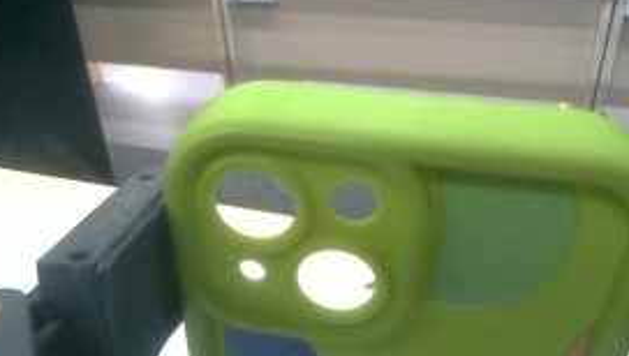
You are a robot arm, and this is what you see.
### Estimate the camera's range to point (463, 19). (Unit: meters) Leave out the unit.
1.44

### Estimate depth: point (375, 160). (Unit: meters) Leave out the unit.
0.07

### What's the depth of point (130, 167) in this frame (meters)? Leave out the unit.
1.93

